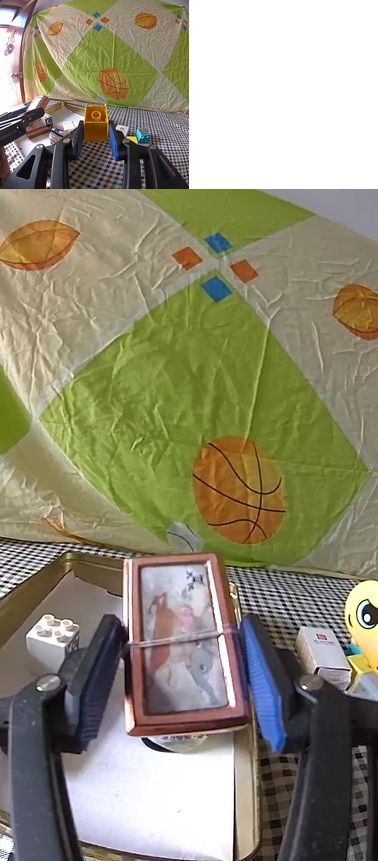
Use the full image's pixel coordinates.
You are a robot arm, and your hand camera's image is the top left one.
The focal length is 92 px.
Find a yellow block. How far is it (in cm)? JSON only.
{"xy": [96, 125], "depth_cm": 11.0}
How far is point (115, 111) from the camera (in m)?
0.441
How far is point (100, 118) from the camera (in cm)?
12.1
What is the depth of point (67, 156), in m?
0.061
